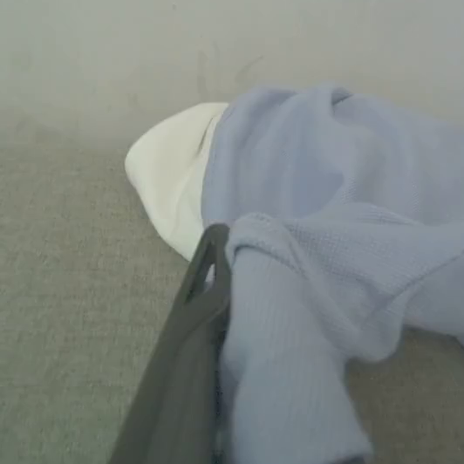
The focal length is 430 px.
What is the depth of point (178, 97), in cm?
40.8
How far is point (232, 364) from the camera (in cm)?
6.9
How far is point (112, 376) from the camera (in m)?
0.163
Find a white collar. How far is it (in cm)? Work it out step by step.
Position in the image: (168, 170)
Endpoints: (124, 164), (202, 180)
Apparent span = sqrt((202 - 124)^2 + (180 - 164)^2) = 80 px
Real span ≈ 4.2 cm
Depth = focal length * real span / apparent span = 430 * 4.2 / 80 = 22.6 cm
